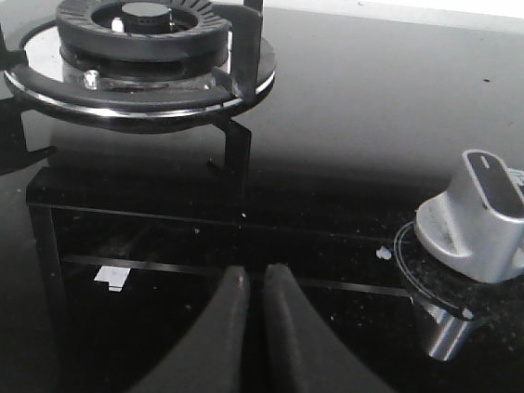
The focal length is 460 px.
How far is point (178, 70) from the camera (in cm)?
28.2
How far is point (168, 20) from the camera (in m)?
0.313
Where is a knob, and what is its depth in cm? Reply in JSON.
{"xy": [472, 227], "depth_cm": 16.0}
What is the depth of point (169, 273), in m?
0.171
